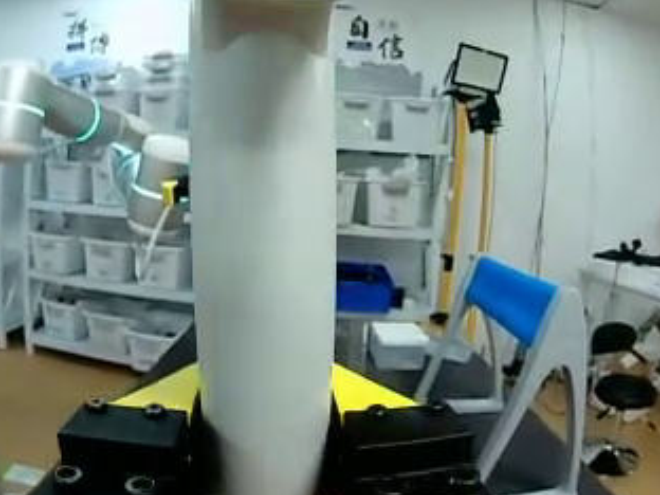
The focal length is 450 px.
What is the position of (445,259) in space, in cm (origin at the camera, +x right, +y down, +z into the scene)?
(55.8, 6.2, 211.3)

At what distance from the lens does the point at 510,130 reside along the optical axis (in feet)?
8.81

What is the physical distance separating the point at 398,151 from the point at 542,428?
1.69 meters

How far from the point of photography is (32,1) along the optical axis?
2.49m

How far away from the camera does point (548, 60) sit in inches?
104.02

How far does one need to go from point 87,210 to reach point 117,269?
0.36 metres

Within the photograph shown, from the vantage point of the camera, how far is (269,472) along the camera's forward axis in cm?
9.3

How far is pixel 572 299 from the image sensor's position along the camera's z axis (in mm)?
398

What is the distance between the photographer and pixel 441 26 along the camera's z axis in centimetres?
260.5

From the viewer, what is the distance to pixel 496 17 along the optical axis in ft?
8.54

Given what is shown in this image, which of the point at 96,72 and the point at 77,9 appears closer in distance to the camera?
the point at 96,72

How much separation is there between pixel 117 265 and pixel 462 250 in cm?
203.4

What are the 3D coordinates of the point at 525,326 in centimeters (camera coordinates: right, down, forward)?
(21.8, 9.1, 45.8)

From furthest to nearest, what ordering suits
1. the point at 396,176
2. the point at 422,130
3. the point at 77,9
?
the point at 77,9, the point at 422,130, the point at 396,176

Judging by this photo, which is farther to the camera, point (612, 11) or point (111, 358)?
point (612, 11)

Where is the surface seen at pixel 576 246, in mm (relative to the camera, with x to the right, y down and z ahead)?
(1732, 32, 2789)

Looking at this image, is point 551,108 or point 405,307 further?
point 551,108

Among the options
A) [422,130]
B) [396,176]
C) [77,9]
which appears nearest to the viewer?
[396,176]

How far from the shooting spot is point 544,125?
2684mm

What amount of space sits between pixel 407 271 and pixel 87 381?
1.99m

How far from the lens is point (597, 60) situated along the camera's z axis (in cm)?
266.2

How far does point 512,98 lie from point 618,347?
5.607ft

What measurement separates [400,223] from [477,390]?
142.9cm
